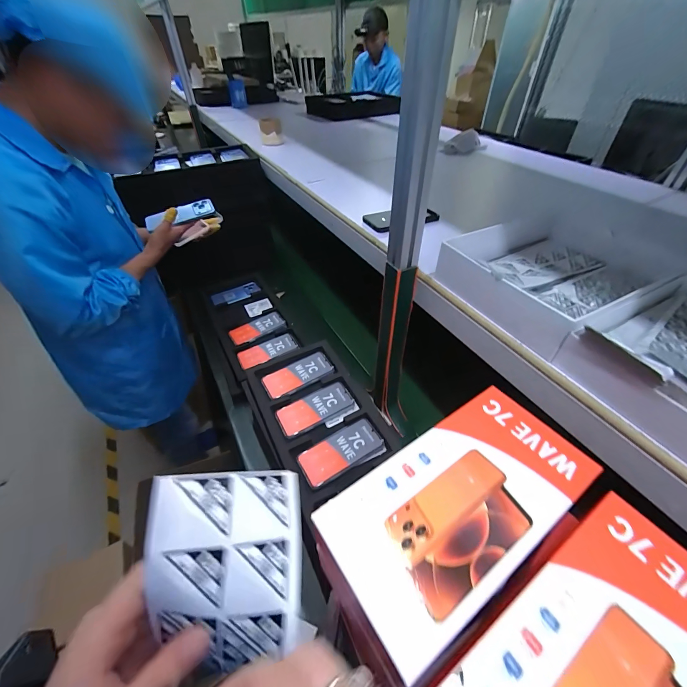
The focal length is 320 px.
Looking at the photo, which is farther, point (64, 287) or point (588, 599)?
point (64, 287)

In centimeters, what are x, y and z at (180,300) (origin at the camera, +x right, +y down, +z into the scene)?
(-74.2, -19.7, 149.2)

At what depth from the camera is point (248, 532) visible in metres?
0.20

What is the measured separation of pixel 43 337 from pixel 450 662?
0.95 metres

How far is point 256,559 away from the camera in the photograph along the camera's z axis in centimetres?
19.8

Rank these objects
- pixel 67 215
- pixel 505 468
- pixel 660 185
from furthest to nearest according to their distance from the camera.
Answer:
pixel 660 185, pixel 67 215, pixel 505 468

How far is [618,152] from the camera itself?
1652 millimetres

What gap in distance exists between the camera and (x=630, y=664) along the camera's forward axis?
15.6cm

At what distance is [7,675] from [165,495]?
0.17 m

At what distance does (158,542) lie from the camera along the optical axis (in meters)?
0.18

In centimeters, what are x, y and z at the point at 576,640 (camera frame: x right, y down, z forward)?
(11.7, 14.9, 16.3)

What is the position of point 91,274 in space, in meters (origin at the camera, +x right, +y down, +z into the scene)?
(-0.539, -0.147, 0.705)

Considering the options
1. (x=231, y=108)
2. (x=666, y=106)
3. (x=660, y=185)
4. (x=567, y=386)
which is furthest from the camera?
(x=231, y=108)

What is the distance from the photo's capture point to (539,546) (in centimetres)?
19.1

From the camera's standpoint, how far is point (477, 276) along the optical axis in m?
0.47

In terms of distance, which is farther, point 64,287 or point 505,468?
point 64,287

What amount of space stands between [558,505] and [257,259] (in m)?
1.47

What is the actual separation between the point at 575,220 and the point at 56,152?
126.7cm

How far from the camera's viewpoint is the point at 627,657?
0.16m

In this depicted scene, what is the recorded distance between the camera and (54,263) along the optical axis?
2.029 ft

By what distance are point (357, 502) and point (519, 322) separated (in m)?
0.35

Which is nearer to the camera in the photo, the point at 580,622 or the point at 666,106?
the point at 580,622

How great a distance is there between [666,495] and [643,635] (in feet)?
0.99
